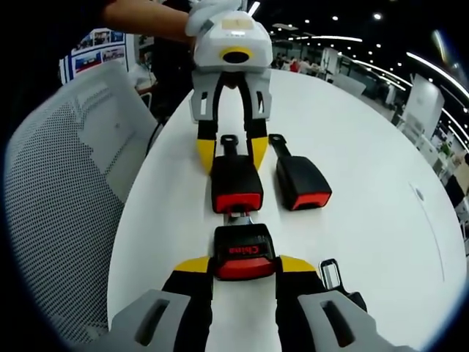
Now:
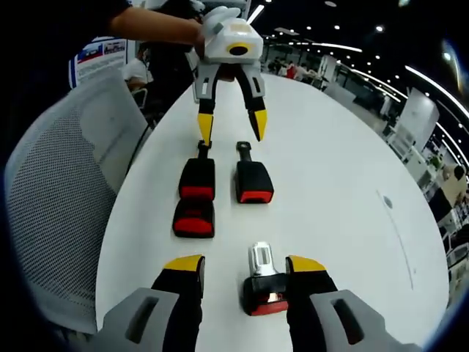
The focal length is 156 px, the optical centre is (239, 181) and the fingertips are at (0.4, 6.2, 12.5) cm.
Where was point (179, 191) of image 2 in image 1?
[213, 202]
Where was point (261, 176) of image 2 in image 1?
[312, 174]
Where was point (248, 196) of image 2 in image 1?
[303, 201]
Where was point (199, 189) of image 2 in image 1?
[242, 197]
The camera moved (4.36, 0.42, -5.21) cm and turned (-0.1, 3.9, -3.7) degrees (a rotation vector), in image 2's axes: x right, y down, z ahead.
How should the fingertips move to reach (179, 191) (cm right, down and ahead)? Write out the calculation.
Match in image 1: (213, 202)
Lens distortion: too large to triangulate
Depth ≈ 19.9 cm
Right of the camera ≈ -8.0 cm
Down from the camera ≈ 1.4 cm
From the fingertips = (right, down, depth) − fingertips = (-8.0, 1.4, 19.9) − (0.4, 6.2, 12.5) = (-8.4, -4.8, 7.4) cm
Between the fingers? no
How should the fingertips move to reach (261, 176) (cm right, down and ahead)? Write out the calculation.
Match in image 1: (312, 174)
Lens distortion: too large to triangulate
Depth ≈ 22.8 cm
Right of the camera = (x − centre x) × depth ÷ focal length = (261 − 239) × 22.8 ÷ 156 = 3.2 cm
Down from the camera = (y − centre y) × depth ÷ focal length = (176 − 181) × 22.8 ÷ 156 = -0.7 cm
From the fingertips = (right, down, depth) − fingertips = (3.2, -0.7, 22.8) − (0.4, 6.2, 12.5) = (2.8, -6.9, 10.3) cm
Between the fingers? no
